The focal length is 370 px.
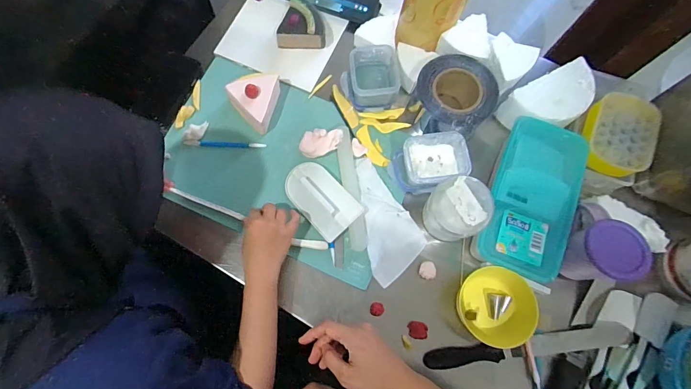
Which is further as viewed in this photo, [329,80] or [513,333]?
[329,80]

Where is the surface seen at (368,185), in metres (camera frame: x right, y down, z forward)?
(0.038, -0.016, 0.657)

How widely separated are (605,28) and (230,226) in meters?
0.844

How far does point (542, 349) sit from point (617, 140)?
358mm

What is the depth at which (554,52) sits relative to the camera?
907 mm

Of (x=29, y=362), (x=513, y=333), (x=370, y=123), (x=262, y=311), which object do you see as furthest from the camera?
(x=370, y=123)

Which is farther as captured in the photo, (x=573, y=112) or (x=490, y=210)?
(x=573, y=112)

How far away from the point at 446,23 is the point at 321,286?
1.632 feet

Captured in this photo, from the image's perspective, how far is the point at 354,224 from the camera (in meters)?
0.642

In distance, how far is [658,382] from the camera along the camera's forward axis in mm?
574

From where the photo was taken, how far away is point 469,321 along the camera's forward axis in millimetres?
607

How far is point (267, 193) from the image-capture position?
2.112 feet

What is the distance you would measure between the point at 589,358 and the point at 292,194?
1.744ft

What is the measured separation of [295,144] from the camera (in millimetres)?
672

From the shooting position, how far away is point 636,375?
1.949ft

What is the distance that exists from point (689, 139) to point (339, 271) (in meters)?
0.565

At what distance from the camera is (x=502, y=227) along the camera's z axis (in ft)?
1.958

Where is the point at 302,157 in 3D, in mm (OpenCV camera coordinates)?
(-80, -67, 667)

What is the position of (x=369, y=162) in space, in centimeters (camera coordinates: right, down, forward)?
(4.0, -5.7, 66.8)

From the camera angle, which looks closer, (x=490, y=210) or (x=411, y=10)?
(x=490, y=210)

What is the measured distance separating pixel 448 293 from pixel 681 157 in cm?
40.0

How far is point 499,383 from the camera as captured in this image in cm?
57.9

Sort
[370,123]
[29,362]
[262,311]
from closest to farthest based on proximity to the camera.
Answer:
1. [29,362]
2. [262,311]
3. [370,123]
